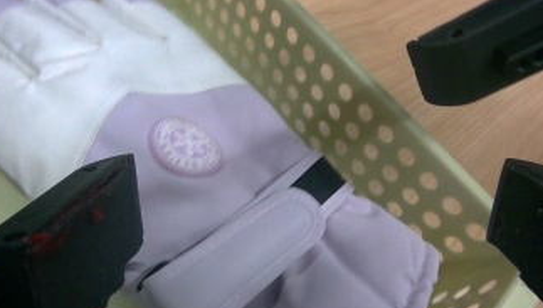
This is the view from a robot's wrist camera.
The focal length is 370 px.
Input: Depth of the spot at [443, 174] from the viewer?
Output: 16.2 centimeters
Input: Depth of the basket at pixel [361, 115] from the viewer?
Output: 18.5 centimeters
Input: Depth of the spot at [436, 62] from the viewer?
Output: 9.2 centimeters
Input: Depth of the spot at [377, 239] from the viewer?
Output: 15.0 centimeters
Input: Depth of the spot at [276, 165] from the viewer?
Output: 16.0 centimeters
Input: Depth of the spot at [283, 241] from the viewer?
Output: 13.5 centimeters
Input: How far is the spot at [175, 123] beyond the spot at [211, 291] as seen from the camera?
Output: 2.9 centimeters
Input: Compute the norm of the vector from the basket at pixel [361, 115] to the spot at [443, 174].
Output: 4.8 centimeters
